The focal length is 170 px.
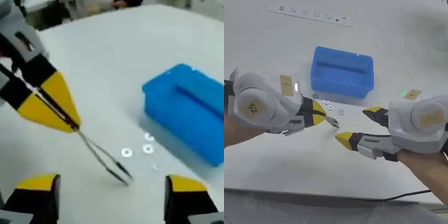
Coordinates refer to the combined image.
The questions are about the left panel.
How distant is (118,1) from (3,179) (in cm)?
201.8

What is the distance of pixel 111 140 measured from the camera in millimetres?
253

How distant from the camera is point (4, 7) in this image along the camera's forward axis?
9.5 centimetres

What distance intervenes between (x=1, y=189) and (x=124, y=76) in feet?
1.07

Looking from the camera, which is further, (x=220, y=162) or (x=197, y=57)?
(x=197, y=57)

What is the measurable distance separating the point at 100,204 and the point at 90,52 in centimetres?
39.6

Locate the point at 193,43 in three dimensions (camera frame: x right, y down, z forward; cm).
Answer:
(28.0, -22.7, 49.0)

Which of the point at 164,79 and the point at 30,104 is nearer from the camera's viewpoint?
the point at 30,104

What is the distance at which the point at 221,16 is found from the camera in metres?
1.68

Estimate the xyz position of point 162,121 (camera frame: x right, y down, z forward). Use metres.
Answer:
(0.080, 0.016, 0.258)

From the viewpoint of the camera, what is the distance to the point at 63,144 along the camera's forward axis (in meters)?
0.25

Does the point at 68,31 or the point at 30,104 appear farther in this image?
the point at 68,31

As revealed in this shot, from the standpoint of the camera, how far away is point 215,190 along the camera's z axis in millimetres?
180

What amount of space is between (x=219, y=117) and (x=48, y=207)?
30.0cm

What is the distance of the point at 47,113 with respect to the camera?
12.6cm

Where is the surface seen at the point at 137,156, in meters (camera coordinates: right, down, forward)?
(0.036, 0.064, 0.231)

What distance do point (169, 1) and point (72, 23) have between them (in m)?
2.95

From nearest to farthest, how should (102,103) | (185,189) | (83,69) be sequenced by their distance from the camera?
(185,189) < (102,103) < (83,69)

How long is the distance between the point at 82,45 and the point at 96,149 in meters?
0.38

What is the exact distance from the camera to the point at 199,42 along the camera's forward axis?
0.50 meters

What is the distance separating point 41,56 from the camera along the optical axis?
0.13m

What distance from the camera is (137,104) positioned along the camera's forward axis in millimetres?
305

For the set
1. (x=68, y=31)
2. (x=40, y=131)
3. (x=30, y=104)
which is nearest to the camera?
(x=30, y=104)
